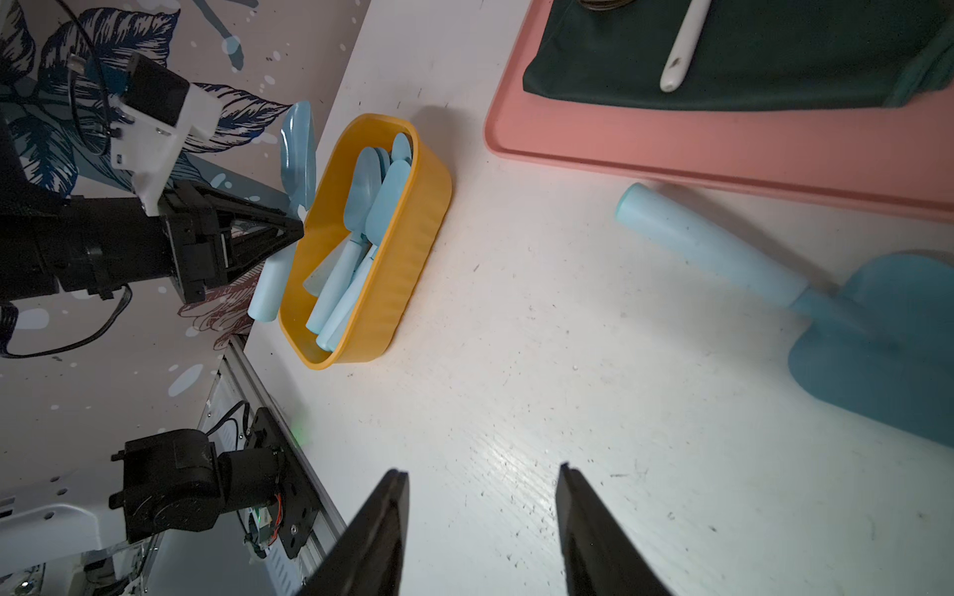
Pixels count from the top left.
how much further forward from fingertips to the yellow storage box near [413, 248]
A: 24.8 centimetres
B: 40.8 centimetres
A
Test item: indicate whether the yellow storage box near [413, 248] is located left or right of the gripper.
A: left
B: right
A
